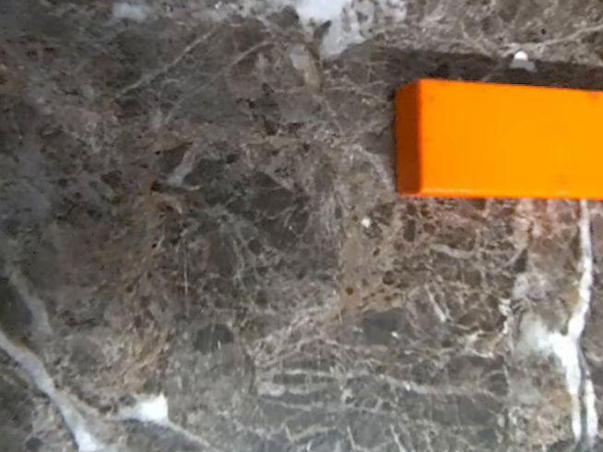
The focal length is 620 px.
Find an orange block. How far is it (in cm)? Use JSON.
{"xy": [487, 140], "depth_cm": 16.9}
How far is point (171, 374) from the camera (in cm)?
15.4
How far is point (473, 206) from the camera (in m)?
0.182
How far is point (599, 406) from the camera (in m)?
0.186
